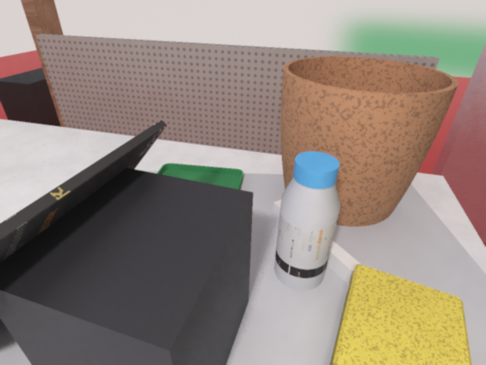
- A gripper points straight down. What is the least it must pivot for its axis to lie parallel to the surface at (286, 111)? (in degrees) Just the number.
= 3
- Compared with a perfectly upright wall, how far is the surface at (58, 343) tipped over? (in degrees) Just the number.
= 0
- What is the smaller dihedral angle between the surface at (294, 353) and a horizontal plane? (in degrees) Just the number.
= 0
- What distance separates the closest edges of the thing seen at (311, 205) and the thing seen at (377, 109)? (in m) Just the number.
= 0.043
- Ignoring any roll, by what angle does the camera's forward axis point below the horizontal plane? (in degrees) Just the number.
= 32
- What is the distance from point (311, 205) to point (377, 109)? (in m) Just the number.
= 0.097
